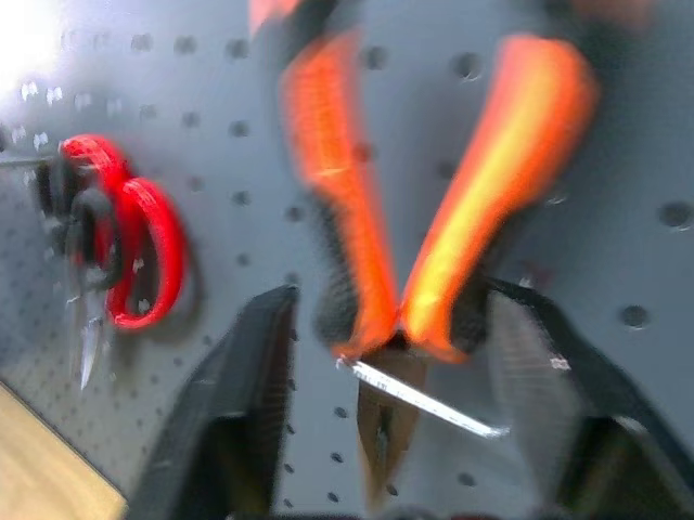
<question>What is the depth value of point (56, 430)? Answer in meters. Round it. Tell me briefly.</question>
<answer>Looking through the camera, point (56, 430) is about 0.35 m away.</answer>
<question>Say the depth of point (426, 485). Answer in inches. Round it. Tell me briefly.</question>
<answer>Point (426, 485) sits 6 in from the camera.</answer>
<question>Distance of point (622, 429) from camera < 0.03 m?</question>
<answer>no</answer>
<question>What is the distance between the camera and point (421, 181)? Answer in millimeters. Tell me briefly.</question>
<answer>Along the camera's viewing axis, point (421, 181) is 111 mm out.</answer>
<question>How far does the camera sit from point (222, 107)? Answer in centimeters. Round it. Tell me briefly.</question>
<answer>From where the picture was taken, point (222, 107) is about 15 cm away.</answer>
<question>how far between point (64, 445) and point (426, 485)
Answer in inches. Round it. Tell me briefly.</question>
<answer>The estimated distance from point (426, 485) to point (64, 445) is 13 in.</answer>
